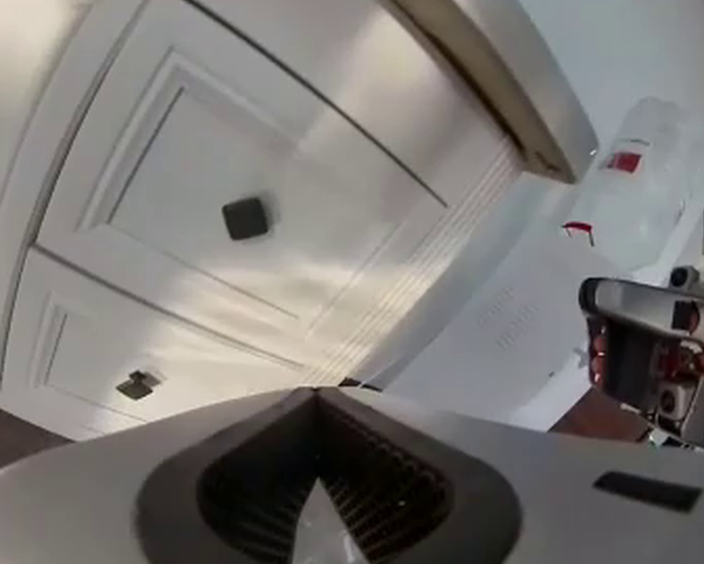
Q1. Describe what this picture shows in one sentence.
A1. A tilted view from a gripper shows a white cabinet with square dark knobs on the left, with a clear plastic-looking object with red marks and part of a mechanical device on the right.

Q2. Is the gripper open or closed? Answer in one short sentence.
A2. The gripper's jaws are mostly out of view, so I can't tell whether it is open or closed.

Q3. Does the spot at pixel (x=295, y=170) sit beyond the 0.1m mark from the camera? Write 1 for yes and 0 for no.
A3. 1

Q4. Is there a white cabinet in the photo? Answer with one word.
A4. Yes

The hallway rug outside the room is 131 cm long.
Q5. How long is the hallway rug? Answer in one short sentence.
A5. The hallway rug is 131 cm long.

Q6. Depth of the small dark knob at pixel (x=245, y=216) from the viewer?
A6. roughly 0.223m

